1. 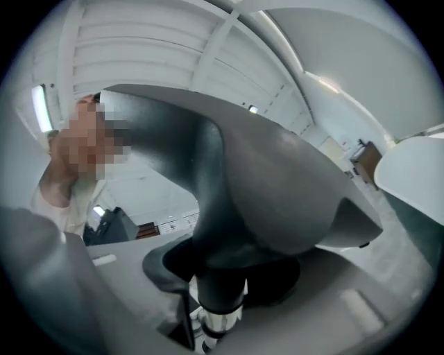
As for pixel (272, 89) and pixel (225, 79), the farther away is pixel (272, 89).
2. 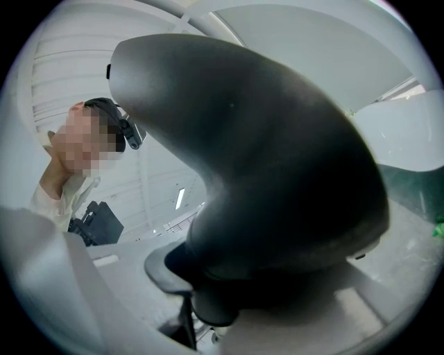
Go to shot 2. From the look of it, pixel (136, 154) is 173cm from the camera.
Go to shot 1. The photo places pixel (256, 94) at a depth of 192cm.
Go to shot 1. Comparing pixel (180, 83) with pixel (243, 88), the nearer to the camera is pixel (180, 83).
